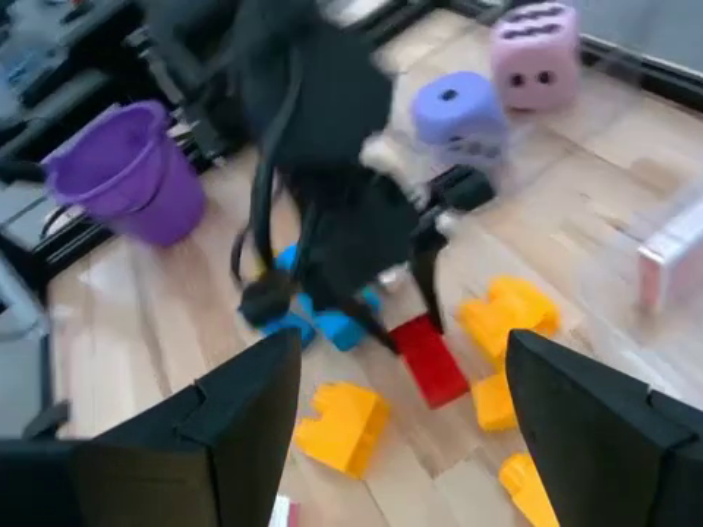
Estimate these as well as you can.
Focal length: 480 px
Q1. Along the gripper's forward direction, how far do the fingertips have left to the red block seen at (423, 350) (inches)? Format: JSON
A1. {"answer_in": 8.1}

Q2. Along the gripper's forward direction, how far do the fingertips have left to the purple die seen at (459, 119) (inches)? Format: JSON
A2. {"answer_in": 14.5}

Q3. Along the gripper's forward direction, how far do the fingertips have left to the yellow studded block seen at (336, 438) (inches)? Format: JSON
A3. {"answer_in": 7.8}

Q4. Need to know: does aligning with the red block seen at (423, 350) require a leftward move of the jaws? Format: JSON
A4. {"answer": false}

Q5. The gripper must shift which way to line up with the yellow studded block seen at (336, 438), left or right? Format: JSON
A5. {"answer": "left"}

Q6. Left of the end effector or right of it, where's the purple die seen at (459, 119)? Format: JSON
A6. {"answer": "right"}

